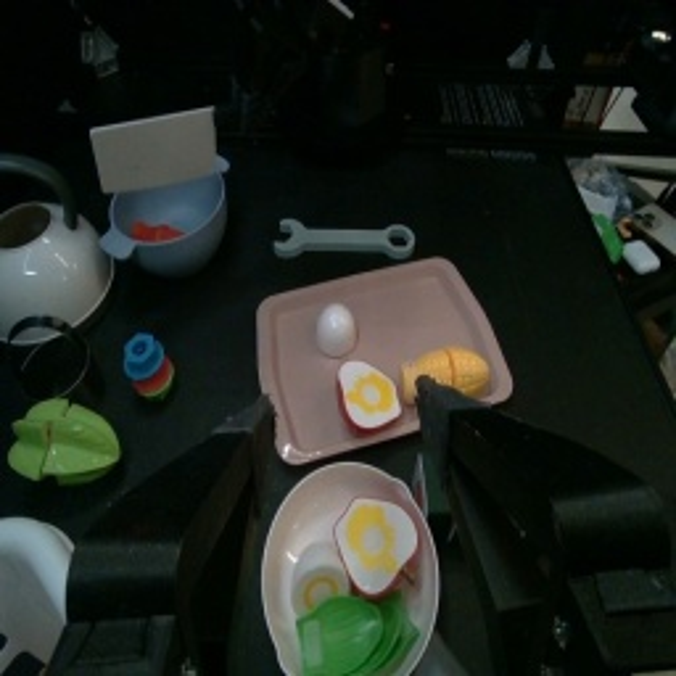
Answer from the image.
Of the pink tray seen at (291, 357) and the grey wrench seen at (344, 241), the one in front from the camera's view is the pink tray.
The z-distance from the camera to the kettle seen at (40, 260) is 383 millimetres.
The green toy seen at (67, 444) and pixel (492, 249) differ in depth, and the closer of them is the green toy seen at (67, 444).
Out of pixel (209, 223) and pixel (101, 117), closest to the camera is pixel (209, 223).
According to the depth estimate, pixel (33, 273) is 379 millimetres from the camera.
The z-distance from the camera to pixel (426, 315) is 441 millimetres.
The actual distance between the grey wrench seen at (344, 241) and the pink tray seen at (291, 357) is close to 138 millimetres.
